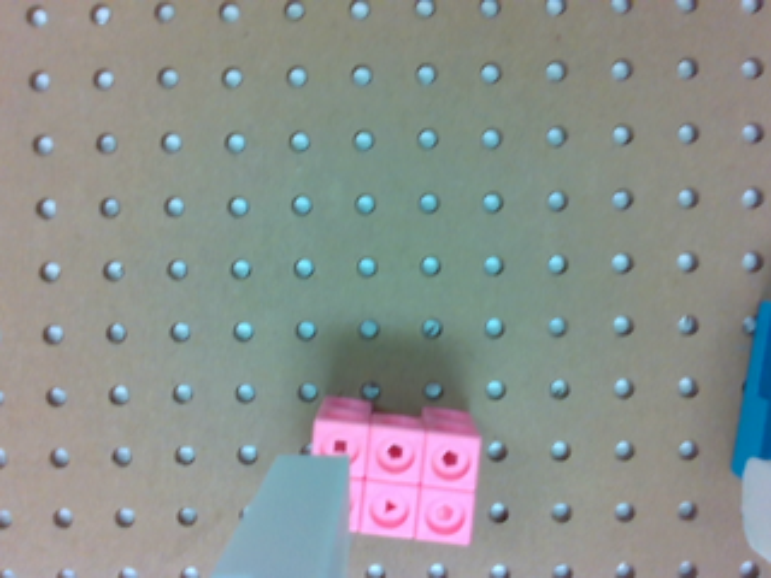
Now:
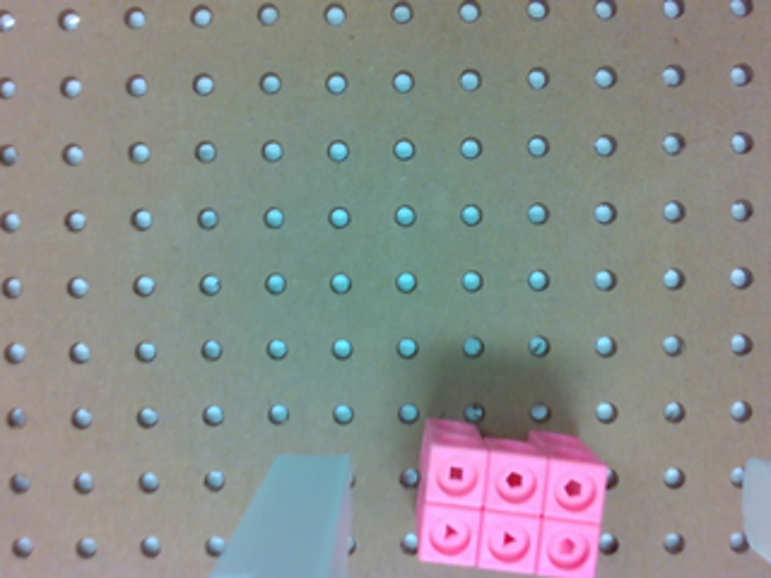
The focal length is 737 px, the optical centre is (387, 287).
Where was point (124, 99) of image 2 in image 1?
[28, 94]
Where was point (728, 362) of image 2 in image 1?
[611, 342]
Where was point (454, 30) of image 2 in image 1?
[344, 27]
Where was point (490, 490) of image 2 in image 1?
[371, 461]
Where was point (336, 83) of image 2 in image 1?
[232, 77]
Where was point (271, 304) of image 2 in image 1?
[173, 289]
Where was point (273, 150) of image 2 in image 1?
[172, 142]
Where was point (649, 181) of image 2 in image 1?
[533, 171]
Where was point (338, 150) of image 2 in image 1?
[236, 142]
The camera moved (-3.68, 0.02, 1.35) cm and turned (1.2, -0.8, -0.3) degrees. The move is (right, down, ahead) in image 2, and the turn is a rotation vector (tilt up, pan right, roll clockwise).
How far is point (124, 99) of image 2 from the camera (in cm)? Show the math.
Same point in image 1: (28, 94)
Lens distortion: small
Corrected for the turn = (28, 94) rotated by (-1.2, 0.8, 0.3) degrees = (43, 110)
Parallax in x = 43 − 124 = -81 px
Pixels from centre = 43 − 387 = -344 px
Depth = (focal length × move right − pixels from centre × move ahead) / parallax = (737 × (-3.68) − (-344) × 1.35) / (-81) = (-2712.16 − (-464.4)) / (-81) = -2247.76 / (-81) = 27.8 cm
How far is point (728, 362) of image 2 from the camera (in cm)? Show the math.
Same point in image 1: (611, 342)
Lens distortion: small
Corrected for the turn = (611, 342) rotated by (-1.2, 0.8, 0.3) degrees = (622, 359)
Parallax in x = 622 − 728 = -106 px
Pixels from centre = 622 − 387 = 235 px
Depth = (focal length × move right − pixels from centre × move ahead) / parallax = (737 × (-3.68) − 235 × 1.35) / (-106) = (-2712.16 − 317.25) / (-106) = -3029.41 / (-106) = 28.6 cm
